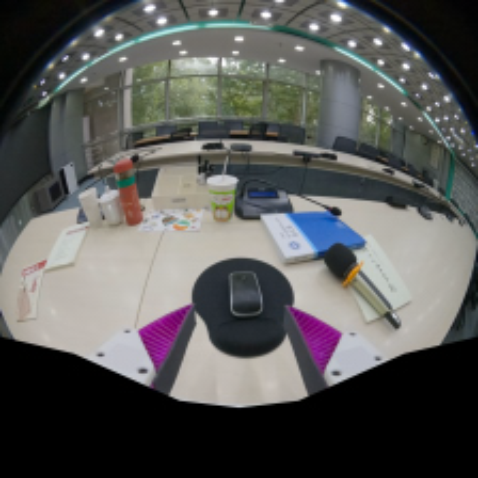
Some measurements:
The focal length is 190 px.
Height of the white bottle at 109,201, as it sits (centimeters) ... 11.9
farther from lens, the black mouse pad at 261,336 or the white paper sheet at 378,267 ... white paper sheet
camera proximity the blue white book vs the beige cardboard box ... blue white book
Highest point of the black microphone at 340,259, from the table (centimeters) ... 6.9
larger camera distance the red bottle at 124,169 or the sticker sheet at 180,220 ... sticker sheet
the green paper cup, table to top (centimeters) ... 13.5
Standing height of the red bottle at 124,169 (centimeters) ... 20.8
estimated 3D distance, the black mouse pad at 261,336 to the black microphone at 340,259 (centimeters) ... 24.7
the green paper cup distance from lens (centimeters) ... 50.8
